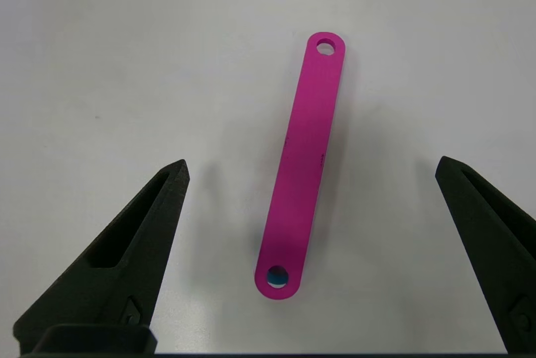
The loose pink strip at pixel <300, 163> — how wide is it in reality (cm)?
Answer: 2.0cm
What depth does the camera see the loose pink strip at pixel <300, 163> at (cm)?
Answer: 15.0cm
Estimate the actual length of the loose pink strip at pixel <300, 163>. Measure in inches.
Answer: 5.2in
